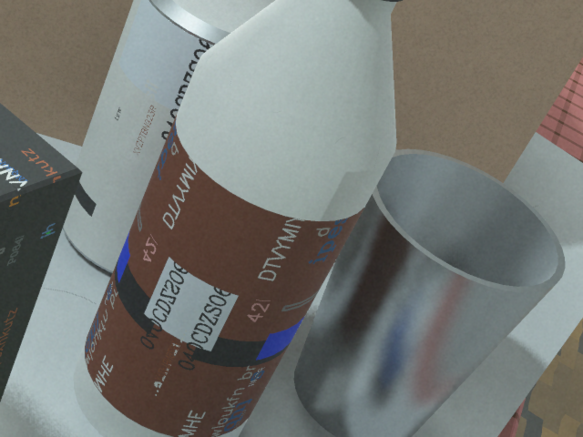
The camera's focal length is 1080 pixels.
Q1. Quick one: depth of the point at <410, 331>, in millimetres? A rough figure will do. Reply in plain English.
A1. About 382 millimetres from the camera.

Q2. What's the z-distance of the point at <6, 99> from the camera, in millimetres? A rough figure will do. Reply in plain English.
A2. I'd estimate 494 millimetres.

Q3. How far is the cup at pixel <417, 303> from where the picture was taken, in millimetres? A rough figure will do. Reply in plain English.
A3. 374 millimetres or so.

Q4. Where along the depth axis is the point at <219, 388>, counting from the camera, in millimetres? A rough figure will do. Reply in plain English.
A4. It's roughly 360 millimetres from the lens.

Q5. Along the viewing direction, how far away is the point at <478, 259>, in millimetres? A rough figure will do. Reply in plain English.
A5. 435 millimetres or so.

Q6. Say how much deeper the point at <75, 55> sits than the point at <469, 330>. In millimetres, please. A rough figure will do. Reply in plain English.
A6. I'd say 103 millimetres.

